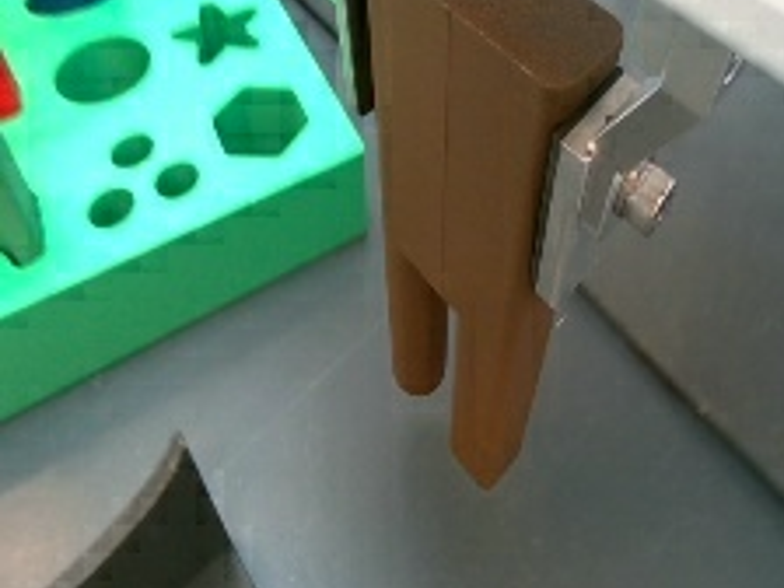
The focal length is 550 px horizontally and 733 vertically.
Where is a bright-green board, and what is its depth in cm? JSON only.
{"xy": [183, 148], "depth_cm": 28.9}
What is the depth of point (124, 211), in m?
0.279
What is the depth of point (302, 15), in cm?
44.5
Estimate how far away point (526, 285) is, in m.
0.138
